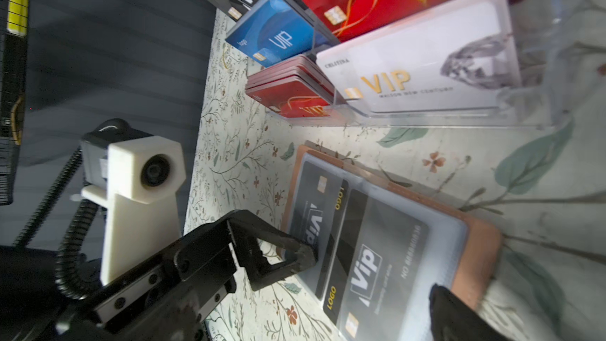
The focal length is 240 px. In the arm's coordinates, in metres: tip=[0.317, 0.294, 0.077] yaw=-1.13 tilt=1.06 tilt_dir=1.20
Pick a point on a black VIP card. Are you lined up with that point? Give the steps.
Black VIP card: pixel (384, 237)
Spot straight below the gripper: (391, 277)
Offset right in the picture ≈ -0.002 m
Offset up in the picture ≈ 0.020 m
Picture right, in the arm's axes = (cos(yaw), sin(yaw)) = (cos(-1.13), sin(-1.13)) = (0.427, -0.904)
Picture up, in the arm's axes = (-sin(yaw), cos(yaw)) = (0.904, 0.427)
Move = offset right · picture right + offset up · picture up = -0.002 · (0.427, -0.904) + 0.020 · (0.904, 0.427) = (0.017, 0.010) m
New position = tip + move = (0.317, 0.294) + (0.017, 0.010) = (0.334, 0.304) m
Distance to move = √(0.017² + 0.010²) = 0.01972 m
Lined up (within 0.02 m)? 0.01972 < 0.02, so yes
